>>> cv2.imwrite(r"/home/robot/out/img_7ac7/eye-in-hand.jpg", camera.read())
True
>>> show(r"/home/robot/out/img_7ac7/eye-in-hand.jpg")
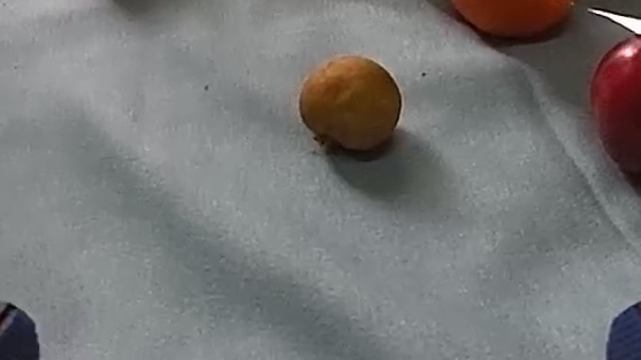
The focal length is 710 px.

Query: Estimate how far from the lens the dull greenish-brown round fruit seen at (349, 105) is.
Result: 198 millimetres
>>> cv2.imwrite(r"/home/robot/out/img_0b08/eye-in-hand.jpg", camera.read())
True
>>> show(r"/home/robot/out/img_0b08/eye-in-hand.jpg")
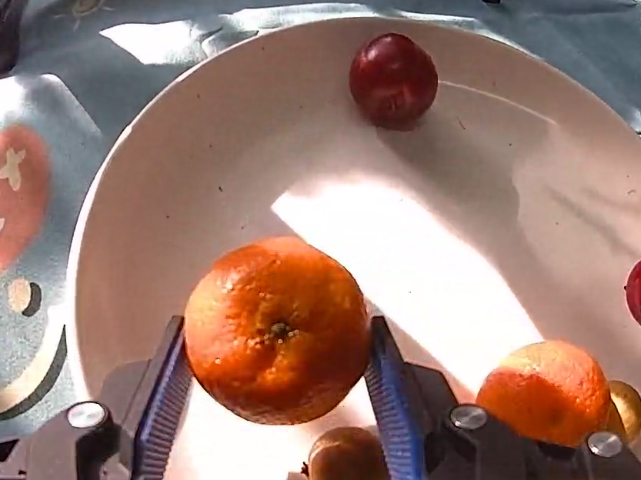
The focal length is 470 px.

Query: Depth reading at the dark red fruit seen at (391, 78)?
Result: 190 millimetres
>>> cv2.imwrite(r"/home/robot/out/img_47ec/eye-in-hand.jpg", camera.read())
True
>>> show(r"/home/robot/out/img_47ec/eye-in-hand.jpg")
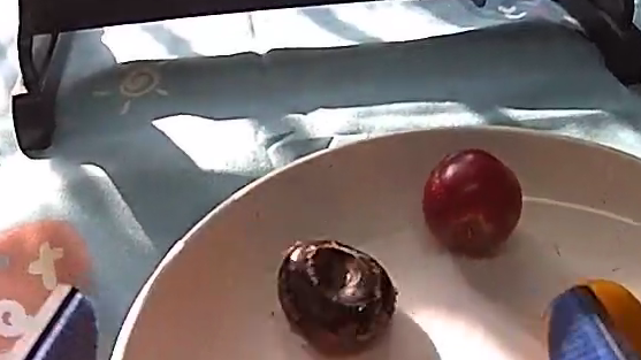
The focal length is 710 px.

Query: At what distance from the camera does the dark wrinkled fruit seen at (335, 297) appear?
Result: 239 millimetres
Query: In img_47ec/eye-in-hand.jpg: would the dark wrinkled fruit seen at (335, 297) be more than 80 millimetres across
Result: no
